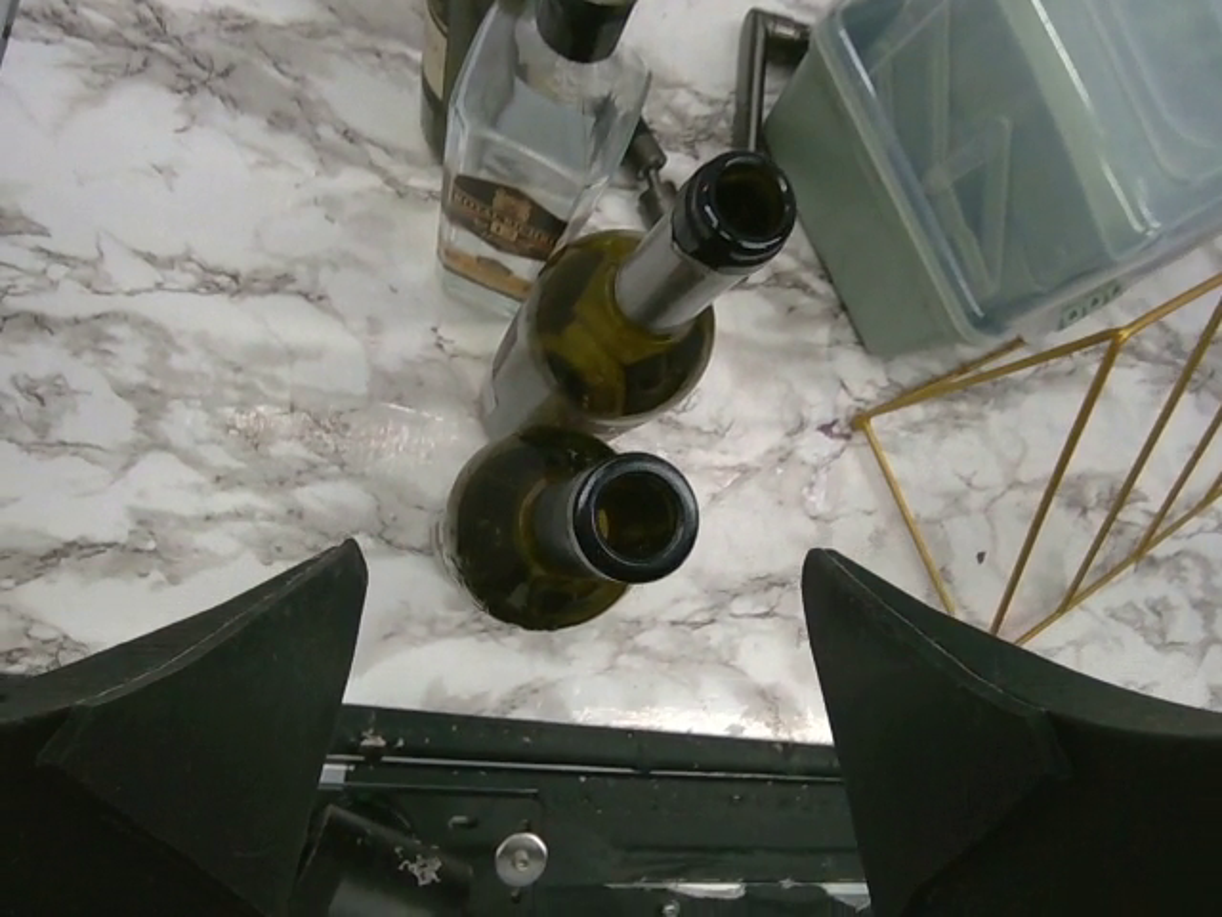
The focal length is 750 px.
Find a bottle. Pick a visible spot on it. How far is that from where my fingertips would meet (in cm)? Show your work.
Where the fingertips would meet: at (583, 562), depth ≈ 14.9 cm
Bottle: at (600, 524), depth ≈ 16.7 cm
Ahead = object depth - fingertip depth = 16.7 - 14.9 = 1.8 cm
Right of the fingertips ≈ 0.3 cm
Down from the fingertips ≈ -0.6 cm
Distance = √(ahead² + right² + down²) = √(1.8² + 0.3² + (-0.6)²) = 1.9 cm
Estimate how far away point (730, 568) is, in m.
0.484
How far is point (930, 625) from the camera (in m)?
0.100
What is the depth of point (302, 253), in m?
0.430
